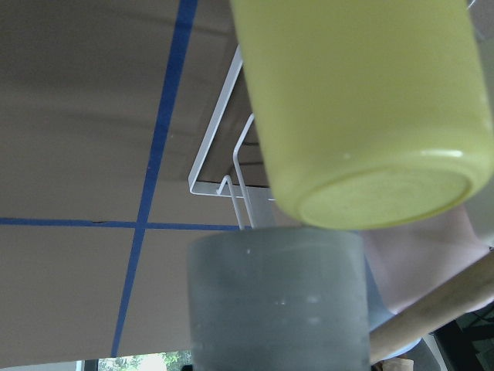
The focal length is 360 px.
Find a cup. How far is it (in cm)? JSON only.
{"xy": [279, 301], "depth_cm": 10.6}
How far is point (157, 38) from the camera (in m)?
0.211
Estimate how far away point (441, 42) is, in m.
0.082
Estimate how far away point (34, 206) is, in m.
0.298
